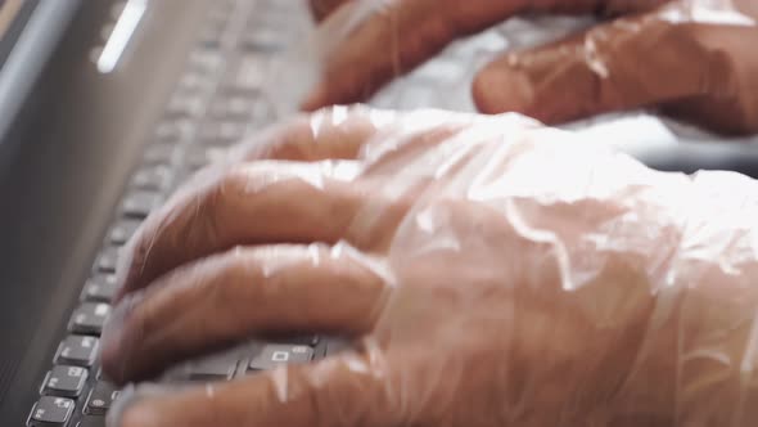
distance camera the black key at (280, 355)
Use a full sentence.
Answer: The distance from the camera to the black key at (280, 355) is 11.3 inches.
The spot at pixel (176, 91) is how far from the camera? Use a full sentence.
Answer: Looking through the camera, the spot at pixel (176, 91) is about 13.7 inches away.
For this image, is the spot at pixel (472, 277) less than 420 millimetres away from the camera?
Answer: Yes.
